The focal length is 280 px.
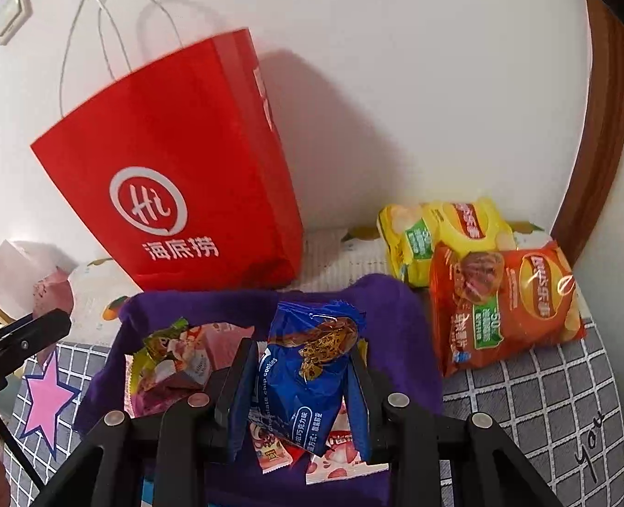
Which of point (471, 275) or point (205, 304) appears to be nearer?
point (471, 275)

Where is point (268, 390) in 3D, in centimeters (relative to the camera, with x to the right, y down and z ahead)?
(-1.6, 5.0, 9.4)

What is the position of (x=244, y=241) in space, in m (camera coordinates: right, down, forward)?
(-0.064, -0.012, 0.263)

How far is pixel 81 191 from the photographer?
211mm

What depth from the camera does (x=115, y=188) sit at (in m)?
0.211

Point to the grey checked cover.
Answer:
(532, 402)

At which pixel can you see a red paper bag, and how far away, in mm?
(182, 176), 208 mm

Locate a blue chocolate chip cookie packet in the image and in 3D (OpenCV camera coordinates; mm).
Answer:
(306, 375), at (-2, 43, 94)

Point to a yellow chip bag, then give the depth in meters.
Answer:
[445,232], 0.280 meters

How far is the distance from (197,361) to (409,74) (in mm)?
346

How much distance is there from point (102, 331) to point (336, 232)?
376 millimetres

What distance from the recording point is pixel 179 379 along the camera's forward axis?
0.636 ft

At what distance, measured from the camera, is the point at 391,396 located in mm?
76

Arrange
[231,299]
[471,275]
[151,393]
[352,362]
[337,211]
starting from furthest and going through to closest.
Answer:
1. [337,211]
2. [231,299]
3. [471,275]
4. [151,393]
5. [352,362]

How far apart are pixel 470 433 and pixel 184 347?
7.76 inches

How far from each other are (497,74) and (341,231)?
0.997 feet

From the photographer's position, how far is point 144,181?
20.8cm

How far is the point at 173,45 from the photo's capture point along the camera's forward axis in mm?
219

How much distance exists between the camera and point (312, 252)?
0.370 meters

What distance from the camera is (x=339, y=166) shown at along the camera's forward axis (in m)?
0.339

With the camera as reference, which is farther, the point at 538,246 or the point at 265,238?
the point at 538,246

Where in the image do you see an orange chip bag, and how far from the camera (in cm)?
(505, 301), 21.1 cm
